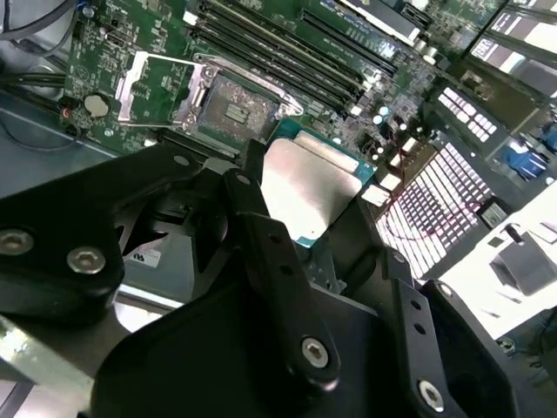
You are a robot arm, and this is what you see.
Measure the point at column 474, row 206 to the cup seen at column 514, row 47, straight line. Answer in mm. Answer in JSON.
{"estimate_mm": null}
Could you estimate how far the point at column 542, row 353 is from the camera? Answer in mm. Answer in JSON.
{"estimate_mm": 2028}
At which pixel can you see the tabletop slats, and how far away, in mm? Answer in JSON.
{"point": null, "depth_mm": null}
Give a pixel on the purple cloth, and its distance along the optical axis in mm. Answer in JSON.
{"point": null, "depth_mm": null}
